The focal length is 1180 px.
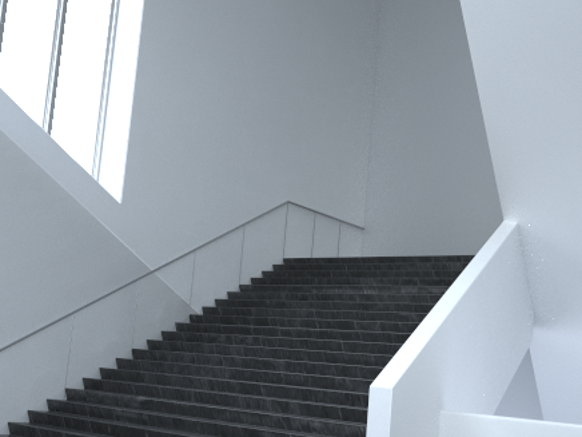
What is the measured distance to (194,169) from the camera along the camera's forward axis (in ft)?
65.9

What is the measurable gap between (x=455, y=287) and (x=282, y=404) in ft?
8.38

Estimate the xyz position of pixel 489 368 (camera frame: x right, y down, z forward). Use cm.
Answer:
(247, 186, 1513)

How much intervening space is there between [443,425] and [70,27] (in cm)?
897

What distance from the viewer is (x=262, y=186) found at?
2206 centimetres

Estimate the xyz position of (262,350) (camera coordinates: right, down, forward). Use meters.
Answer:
(-0.42, 1.88, 17.05)

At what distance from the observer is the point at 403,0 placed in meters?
26.0

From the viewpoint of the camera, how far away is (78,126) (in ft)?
60.1

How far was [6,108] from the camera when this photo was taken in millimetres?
16037

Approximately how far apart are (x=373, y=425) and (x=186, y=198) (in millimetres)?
9374

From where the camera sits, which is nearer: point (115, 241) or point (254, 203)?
point (115, 241)

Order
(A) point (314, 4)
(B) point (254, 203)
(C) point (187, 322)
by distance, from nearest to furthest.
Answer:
(C) point (187, 322)
(B) point (254, 203)
(A) point (314, 4)

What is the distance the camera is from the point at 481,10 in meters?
14.1

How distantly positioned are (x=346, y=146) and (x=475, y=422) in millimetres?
13118

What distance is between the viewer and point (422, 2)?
84.1 feet

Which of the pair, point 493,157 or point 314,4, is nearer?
point 493,157

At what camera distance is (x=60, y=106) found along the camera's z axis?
18.0 meters

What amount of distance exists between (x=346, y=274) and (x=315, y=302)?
1.76 metres

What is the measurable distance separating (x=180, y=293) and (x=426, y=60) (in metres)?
8.60

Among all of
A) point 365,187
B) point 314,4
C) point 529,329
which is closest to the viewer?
point 529,329

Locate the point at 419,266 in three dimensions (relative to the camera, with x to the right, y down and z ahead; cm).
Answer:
(213, 79, 1992)

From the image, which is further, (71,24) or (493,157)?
(71,24)

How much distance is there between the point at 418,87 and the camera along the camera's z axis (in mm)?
25344
